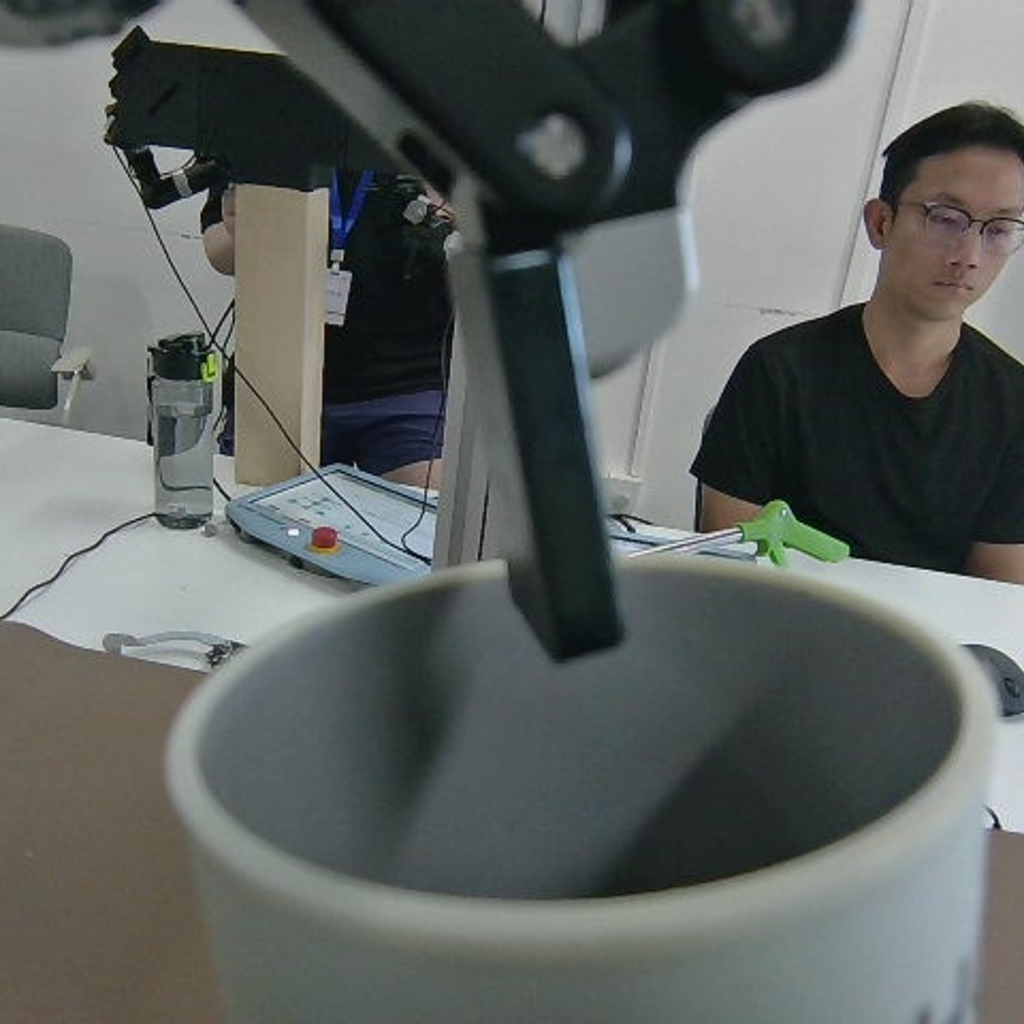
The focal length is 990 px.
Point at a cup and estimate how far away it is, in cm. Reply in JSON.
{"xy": [711, 820], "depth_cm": 15.4}
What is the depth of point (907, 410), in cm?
134.0
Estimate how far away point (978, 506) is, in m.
1.356
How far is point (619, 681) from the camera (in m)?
0.159
